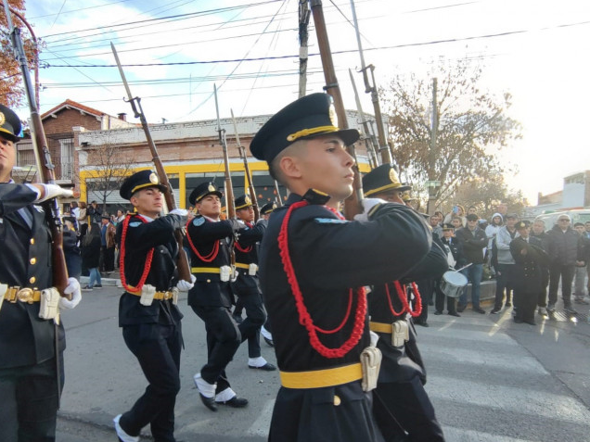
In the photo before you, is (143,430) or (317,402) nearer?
(317,402)

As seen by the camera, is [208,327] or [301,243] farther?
[208,327]

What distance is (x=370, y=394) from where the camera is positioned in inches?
62.5

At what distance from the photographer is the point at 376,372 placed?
1500mm

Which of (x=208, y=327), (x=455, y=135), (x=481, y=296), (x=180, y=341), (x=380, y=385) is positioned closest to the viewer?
(x=380, y=385)

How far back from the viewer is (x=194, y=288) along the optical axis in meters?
4.12

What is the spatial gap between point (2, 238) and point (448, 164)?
59.2 feet

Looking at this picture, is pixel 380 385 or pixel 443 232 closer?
pixel 380 385

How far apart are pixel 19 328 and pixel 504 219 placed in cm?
1049

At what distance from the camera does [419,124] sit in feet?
58.7

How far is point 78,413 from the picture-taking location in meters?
3.55

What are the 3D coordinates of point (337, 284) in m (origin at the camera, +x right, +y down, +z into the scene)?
(0.13, 0.20, 1.32)

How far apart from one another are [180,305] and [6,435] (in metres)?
7.30

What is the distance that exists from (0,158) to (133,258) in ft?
4.09

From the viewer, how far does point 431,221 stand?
10.1 meters

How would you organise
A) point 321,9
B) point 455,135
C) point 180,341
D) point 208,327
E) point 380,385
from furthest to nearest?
point 455,135, point 208,327, point 180,341, point 321,9, point 380,385

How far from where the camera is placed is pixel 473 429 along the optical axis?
3422mm

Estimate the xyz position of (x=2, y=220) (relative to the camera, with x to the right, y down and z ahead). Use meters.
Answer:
(-1.39, 0.00, 1.94)

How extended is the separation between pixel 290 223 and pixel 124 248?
2.15 m

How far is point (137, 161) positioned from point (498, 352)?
1990 cm

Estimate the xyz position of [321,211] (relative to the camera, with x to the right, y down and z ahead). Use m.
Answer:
(0.09, -0.03, 1.44)

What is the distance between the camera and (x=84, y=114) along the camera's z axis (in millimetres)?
27498

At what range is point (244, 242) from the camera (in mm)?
5386
